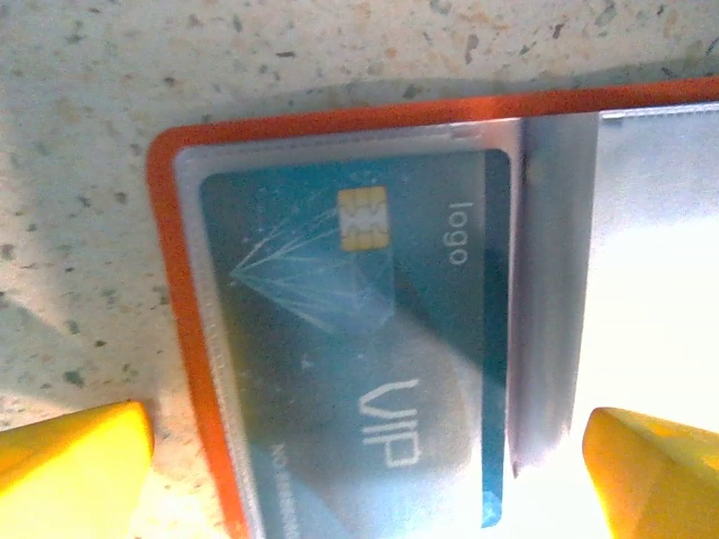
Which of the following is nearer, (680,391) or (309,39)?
(309,39)

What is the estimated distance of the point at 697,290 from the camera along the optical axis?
0.093 metres

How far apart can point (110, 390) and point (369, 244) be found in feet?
0.213

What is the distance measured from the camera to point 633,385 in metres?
0.100

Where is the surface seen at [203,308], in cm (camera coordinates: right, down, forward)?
(-3.0, 0.8, 8.4)

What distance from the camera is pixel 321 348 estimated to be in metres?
0.087

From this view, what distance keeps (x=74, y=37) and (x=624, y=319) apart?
0.391 ft

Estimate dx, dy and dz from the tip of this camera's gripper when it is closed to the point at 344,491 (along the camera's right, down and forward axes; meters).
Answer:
(-0.005, 0.018, 0.008)

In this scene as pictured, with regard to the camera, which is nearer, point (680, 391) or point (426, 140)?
point (426, 140)

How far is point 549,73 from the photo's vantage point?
8.5 centimetres

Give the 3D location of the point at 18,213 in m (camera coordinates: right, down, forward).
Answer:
(-0.064, -0.010, 0.081)

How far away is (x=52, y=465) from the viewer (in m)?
0.064

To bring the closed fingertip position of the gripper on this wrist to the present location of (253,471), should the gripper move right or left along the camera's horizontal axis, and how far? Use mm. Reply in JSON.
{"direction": "left", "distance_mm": 26}

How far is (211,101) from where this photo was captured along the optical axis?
0.262 feet

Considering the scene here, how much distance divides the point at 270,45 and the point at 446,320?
0.061 metres

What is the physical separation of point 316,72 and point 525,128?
0.040 metres

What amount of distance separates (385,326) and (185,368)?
0.045m

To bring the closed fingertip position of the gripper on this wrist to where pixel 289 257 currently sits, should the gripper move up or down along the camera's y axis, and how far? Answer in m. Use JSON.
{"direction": "up", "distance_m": 0.036}

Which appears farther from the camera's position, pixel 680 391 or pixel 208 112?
pixel 680 391

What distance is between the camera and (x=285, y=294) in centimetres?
8.0

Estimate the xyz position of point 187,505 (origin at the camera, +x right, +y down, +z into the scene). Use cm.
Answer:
(-4.1, 5.7, 10.4)

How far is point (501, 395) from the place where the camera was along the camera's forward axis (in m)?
0.097

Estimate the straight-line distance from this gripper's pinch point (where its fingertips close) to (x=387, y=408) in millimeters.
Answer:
6

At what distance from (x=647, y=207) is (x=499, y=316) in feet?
0.118

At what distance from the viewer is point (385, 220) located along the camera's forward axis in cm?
7.8
